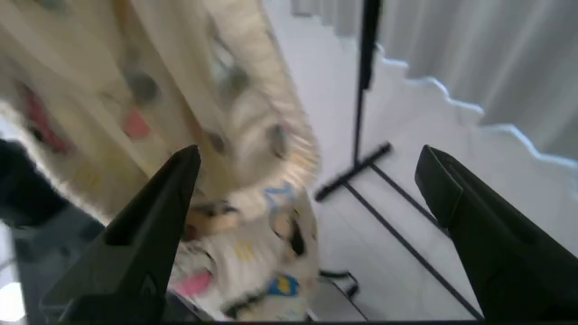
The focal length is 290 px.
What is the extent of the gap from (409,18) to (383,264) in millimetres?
1110

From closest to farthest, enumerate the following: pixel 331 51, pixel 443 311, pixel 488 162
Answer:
1. pixel 443 311
2. pixel 488 162
3. pixel 331 51

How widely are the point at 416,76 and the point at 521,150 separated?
1.830 ft

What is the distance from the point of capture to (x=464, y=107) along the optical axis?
1315 millimetres

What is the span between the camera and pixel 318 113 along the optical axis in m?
1.451

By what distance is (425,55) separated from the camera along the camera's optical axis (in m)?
1.345

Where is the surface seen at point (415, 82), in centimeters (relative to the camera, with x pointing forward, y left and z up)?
(145.3, -65.1, 40.0)

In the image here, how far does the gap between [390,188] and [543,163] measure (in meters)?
0.581

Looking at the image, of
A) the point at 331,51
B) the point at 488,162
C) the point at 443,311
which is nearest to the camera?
the point at 443,311

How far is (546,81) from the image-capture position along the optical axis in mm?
1001

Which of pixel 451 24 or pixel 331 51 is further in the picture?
pixel 331 51

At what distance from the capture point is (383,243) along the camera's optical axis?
1.039 meters

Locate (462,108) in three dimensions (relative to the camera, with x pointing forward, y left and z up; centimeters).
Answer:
(131.3, -80.4, 24.4)

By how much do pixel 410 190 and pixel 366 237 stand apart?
0.268 meters

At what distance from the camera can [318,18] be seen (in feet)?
6.200

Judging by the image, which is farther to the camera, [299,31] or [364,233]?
[299,31]

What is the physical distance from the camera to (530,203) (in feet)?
3.385

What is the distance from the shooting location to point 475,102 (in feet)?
4.184

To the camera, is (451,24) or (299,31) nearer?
(451,24)

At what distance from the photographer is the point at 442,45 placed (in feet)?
4.171

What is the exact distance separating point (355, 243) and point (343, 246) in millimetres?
43

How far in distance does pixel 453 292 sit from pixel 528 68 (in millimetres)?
817

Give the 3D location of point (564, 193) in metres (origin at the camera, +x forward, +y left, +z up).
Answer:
(1.026, -0.995, -0.112)
